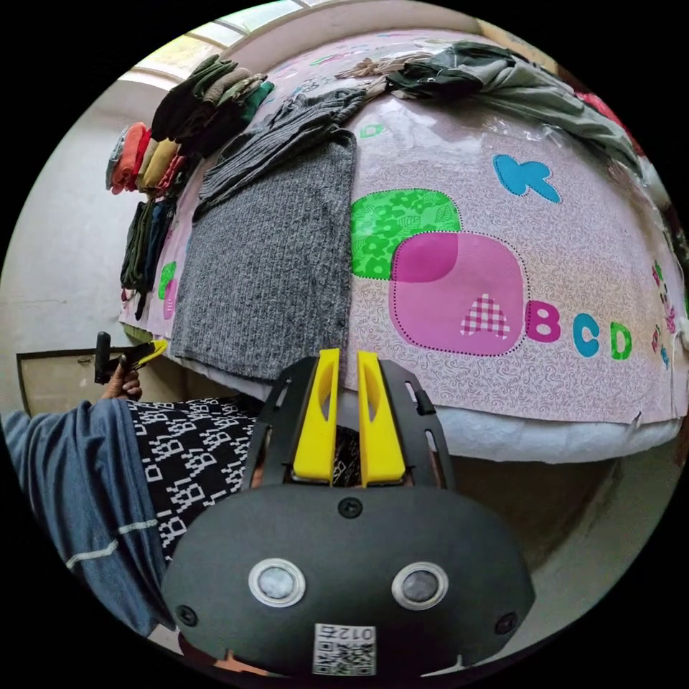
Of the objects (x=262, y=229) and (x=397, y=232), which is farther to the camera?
(x=262, y=229)

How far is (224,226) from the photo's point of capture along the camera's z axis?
42.3cm

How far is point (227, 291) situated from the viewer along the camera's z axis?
0.390 metres

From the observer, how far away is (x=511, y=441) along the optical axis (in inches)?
6.84

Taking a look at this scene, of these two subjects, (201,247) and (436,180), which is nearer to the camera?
(436,180)

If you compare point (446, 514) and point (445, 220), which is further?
point (445, 220)

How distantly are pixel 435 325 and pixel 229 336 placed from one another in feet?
1.214

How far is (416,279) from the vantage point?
0.750ft

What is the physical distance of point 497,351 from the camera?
0.186 metres

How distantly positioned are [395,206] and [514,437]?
13.42 inches

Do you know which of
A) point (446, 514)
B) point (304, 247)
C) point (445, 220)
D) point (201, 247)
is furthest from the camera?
point (201, 247)

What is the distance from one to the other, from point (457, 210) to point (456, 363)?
201 millimetres

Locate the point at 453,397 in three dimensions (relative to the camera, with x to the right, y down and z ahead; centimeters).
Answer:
(12.7, 5.3, 20.6)

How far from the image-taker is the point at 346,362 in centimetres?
25.6

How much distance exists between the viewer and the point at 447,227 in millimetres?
211

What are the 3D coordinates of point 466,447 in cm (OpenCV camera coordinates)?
(15.0, 11.6, 19.9)

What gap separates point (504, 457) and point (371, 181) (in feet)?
1.445

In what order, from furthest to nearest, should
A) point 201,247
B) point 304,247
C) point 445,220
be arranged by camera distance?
point 201,247 → point 304,247 → point 445,220

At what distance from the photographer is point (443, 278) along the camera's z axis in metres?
0.214

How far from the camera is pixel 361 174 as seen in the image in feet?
0.868

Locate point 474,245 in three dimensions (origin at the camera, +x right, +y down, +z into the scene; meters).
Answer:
(0.161, -0.128, 0.196)

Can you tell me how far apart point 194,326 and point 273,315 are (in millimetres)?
290

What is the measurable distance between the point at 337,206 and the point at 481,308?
0.252m
